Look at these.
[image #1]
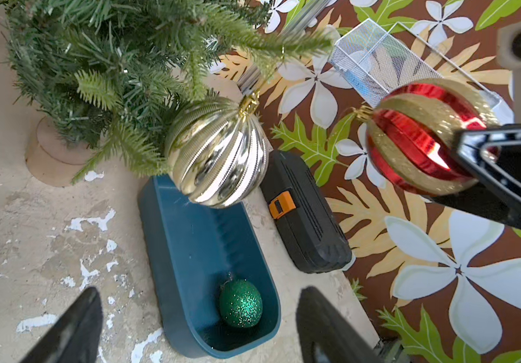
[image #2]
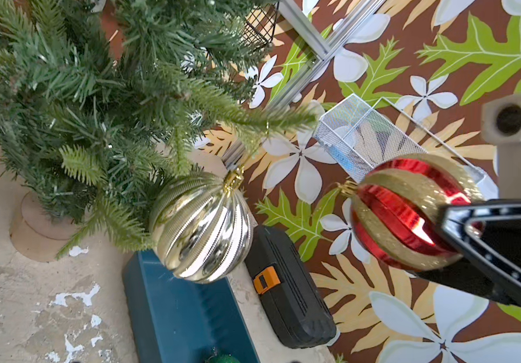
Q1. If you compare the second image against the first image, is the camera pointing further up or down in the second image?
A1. Up.

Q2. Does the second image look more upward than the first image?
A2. Yes.

